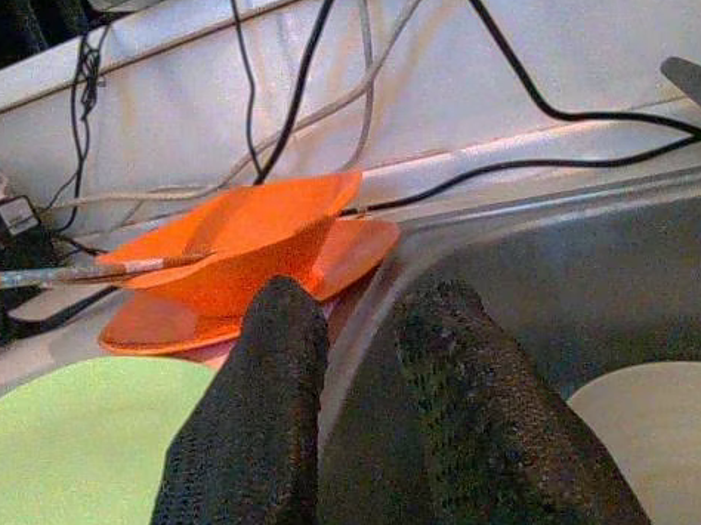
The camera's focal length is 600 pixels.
What depth would a depth sensor at the camera report for the spot at pixel (x=289, y=459)?
Maybe 6.2 centimetres.
distance the spot at pixel (x=692, y=231) and the spot at pixel (x=534, y=200)
Looks like 10.5 centimetres.
The spot at pixel (x=158, y=334) is how far from the camera?
Approximately 40.2 centimetres.
Judge whether the spot at pixel (x=506, y=459) lies more than 10 centimetres away from the camera. Answer yes or no.
No.
Is the camera more than 40 centimetres away from the spot at pixel (x=368, y=148)? Answer yes or no.
Yes.
Say which is nearer to the lens: the spot at pixel (x=293, y=434) or the spot at pixel (x=692, y=231).
Looks like the spot at pixel (x=293, y=434).
I'd like the distance from the camera to the spot at pixel (x=534, y=200).
Looks like 45.2 centimetres.
